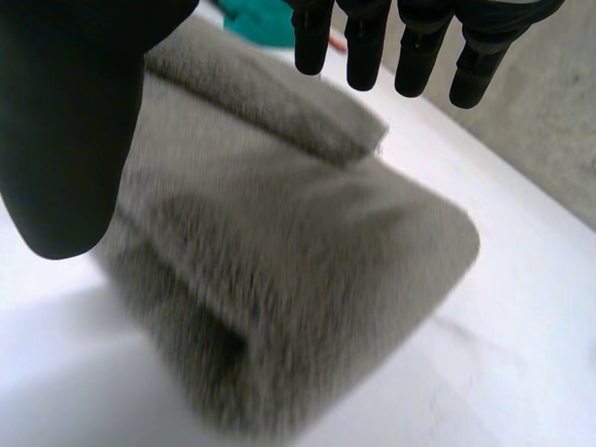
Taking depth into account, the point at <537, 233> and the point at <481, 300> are 8.7 in apart.
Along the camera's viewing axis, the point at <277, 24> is 17.4 in out.
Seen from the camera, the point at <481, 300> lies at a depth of 9.9 in.
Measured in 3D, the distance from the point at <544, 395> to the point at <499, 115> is 21.4 in.
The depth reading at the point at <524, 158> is 24.0 in.
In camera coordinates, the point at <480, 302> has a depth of 9.8 in.
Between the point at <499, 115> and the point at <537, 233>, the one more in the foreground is the point at <537, 233>.
